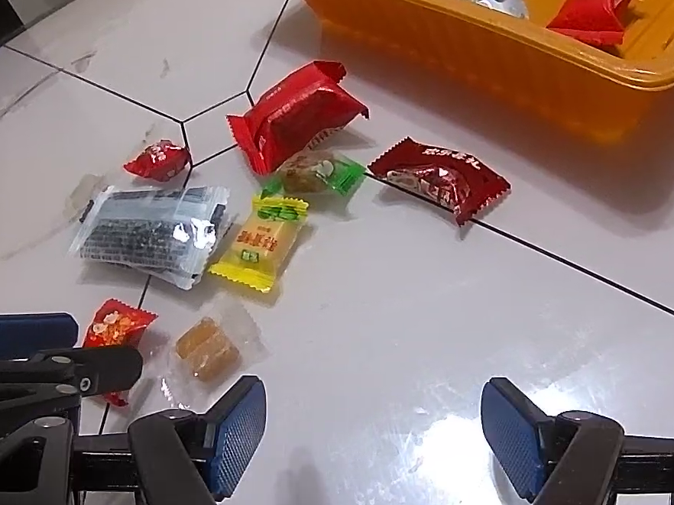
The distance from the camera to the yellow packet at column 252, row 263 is 242 mm.
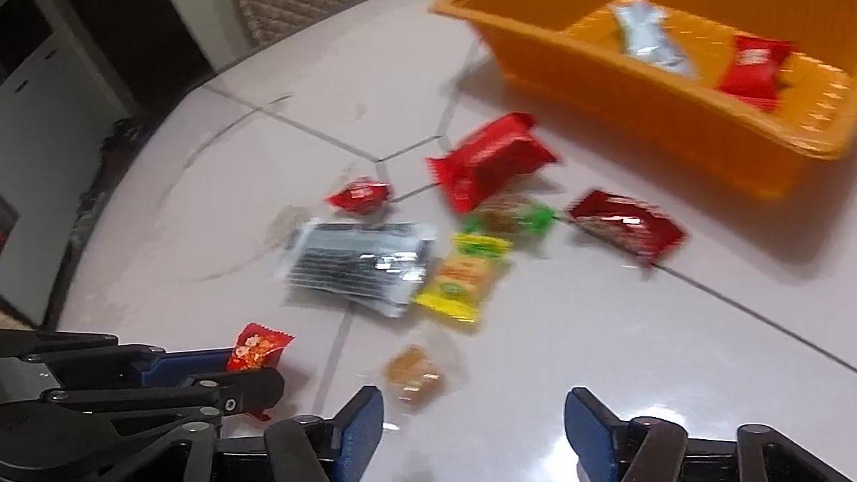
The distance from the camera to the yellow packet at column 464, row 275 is 236 mm.
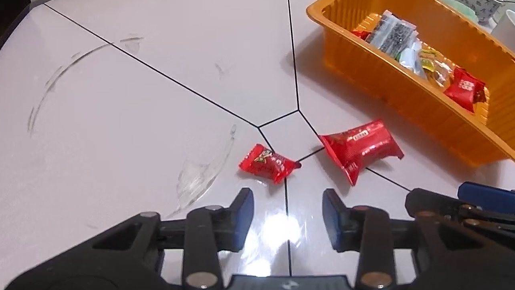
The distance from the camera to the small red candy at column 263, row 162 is 226 mm.
